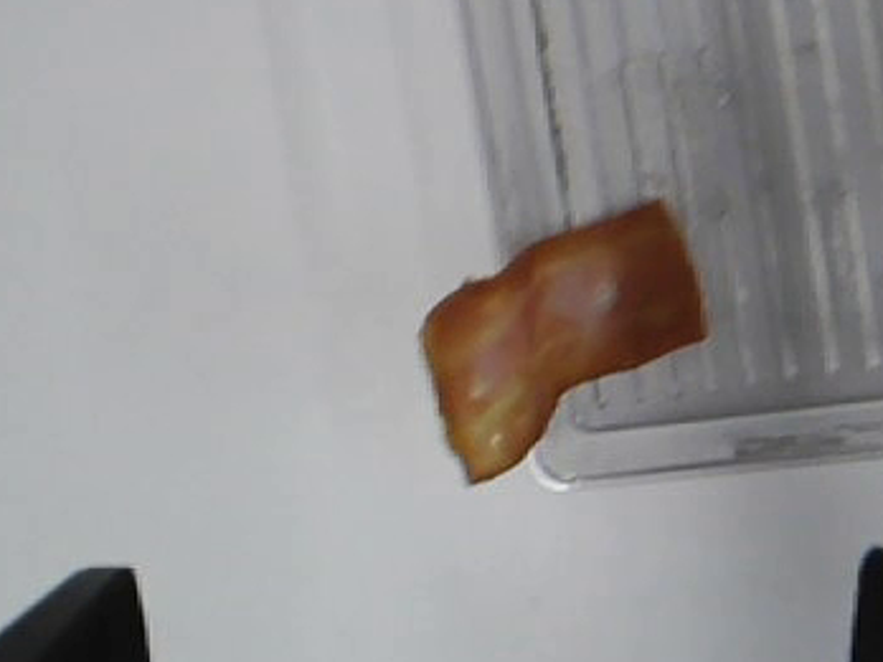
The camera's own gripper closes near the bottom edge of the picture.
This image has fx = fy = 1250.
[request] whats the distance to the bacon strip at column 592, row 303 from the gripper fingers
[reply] 9.3 inches
